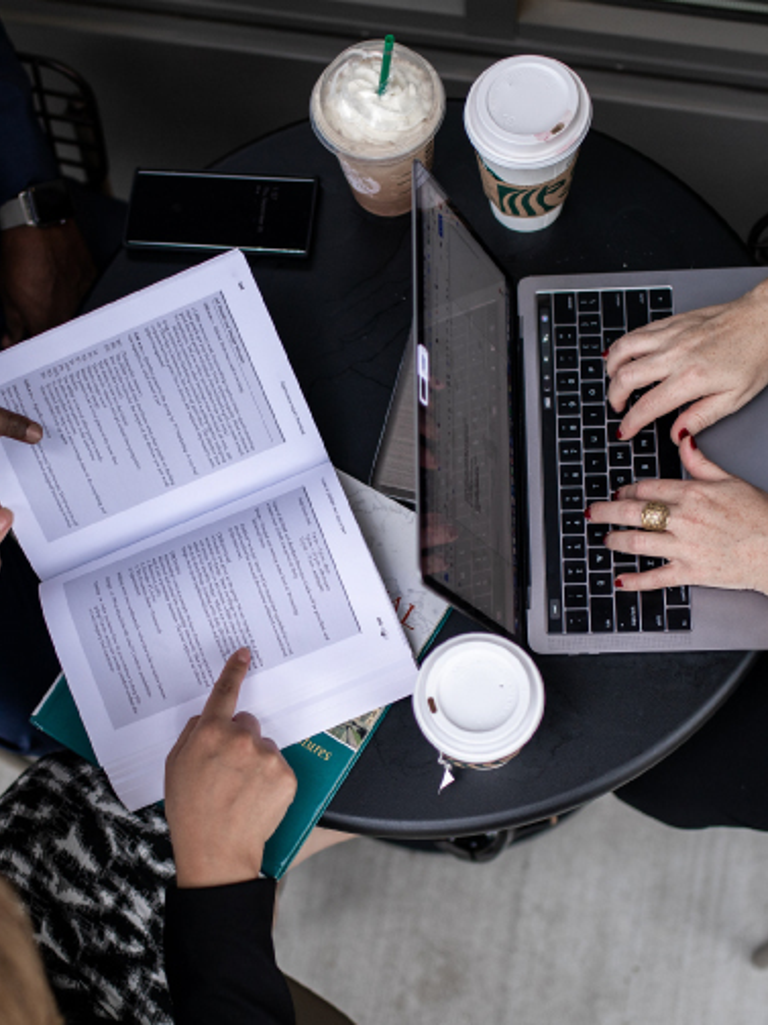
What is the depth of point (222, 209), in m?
1.205
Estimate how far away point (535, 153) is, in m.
1.002
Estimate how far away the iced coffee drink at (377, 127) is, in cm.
103.5
